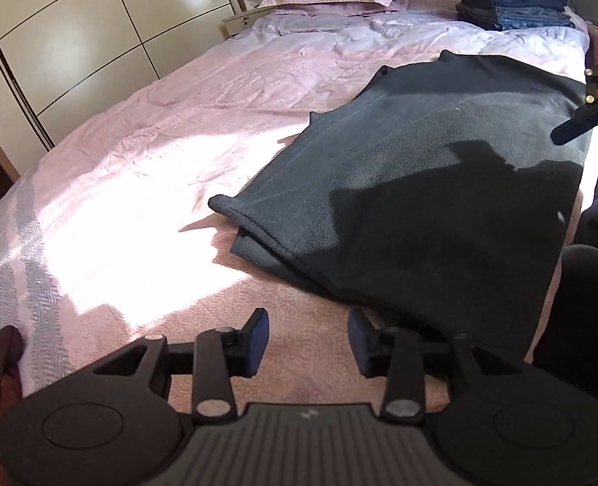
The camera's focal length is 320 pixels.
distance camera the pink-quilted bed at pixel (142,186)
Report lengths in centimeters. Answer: The depth is 49.7 centimeters.
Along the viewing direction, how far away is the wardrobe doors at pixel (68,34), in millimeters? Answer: Somewhere near 1432 millimeters.
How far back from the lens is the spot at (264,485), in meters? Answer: Estimated at 0.043 meters.
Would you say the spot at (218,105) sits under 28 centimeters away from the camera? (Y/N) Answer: N.
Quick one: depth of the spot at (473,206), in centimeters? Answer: Roughly 22.3 centimeters.
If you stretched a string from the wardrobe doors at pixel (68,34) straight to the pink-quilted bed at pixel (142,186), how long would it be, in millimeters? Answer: 2097 millimeters or so.
